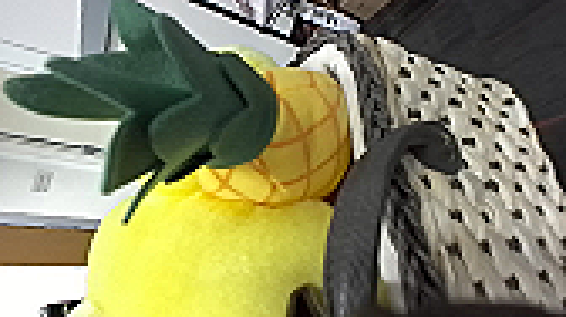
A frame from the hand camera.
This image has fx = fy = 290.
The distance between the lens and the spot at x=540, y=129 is 77.0 centimetres.
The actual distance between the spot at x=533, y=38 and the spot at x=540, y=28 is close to 2.8 centimetres.
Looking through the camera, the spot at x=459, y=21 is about 101.7 centimetres away.
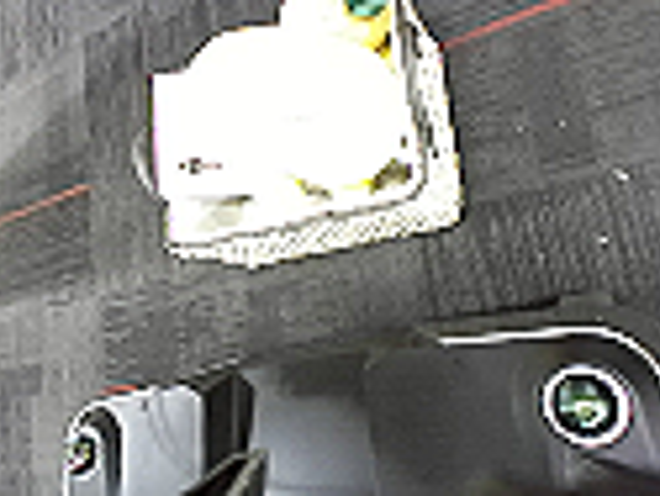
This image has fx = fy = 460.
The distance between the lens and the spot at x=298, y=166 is 51.7 centimetres.
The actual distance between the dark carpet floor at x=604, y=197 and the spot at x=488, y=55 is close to 26.2 centimetres.
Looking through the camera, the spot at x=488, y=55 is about 66.1 centimetres away.
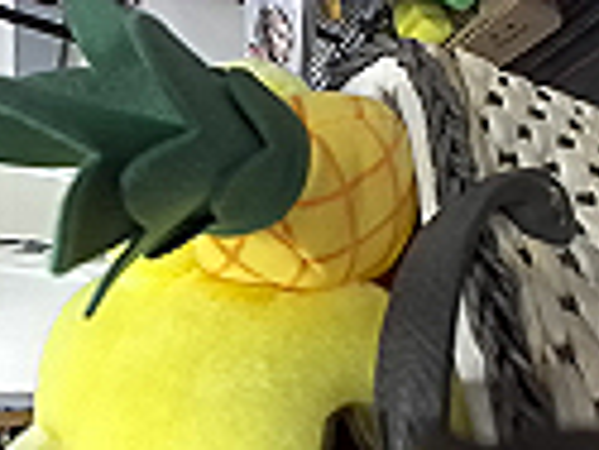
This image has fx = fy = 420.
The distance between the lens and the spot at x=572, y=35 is 100.1 centimetres.
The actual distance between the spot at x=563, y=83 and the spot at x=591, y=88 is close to 7.0 centimetres.
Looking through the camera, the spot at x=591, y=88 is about 93.7 centimetres away.
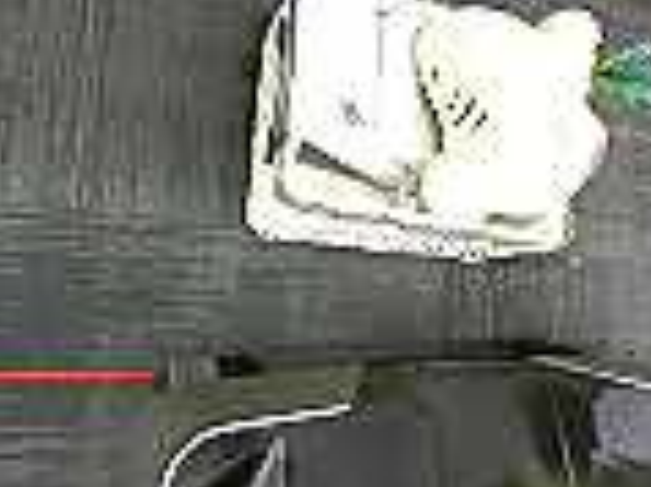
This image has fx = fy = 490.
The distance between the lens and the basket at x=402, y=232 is 60.0 centimetres.
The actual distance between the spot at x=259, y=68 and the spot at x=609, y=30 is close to 71.8 centimetres.
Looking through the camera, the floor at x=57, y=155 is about 60.0 centimetres away.
